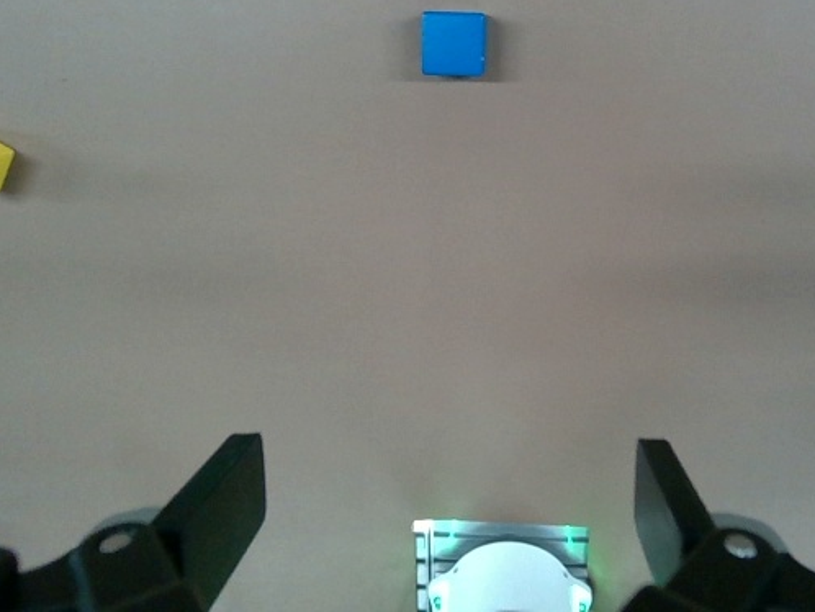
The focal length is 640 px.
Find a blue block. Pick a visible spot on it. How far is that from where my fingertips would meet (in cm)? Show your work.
Where the fingertips would meet: at (457, 452), depth ~ 16.4 cm
Blue block: at (457, 45), depth ~ 51.1 cm
Forward = object depth - fingertip depth = 51.1 - 16.4 = 34.7 cm
Right of the fingertips ~ -2.3 cm
Down from the fingertips ~ -20.3 cm
Straight-line distance = sqrt(forward**2 + right**2 + down**2) = sqrt(34.7**2 + (-2.3)**2 + (-20.3)**2) = 40.3 cm
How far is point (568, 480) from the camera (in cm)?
69.1
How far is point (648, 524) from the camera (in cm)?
13.3
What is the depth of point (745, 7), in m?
0.537
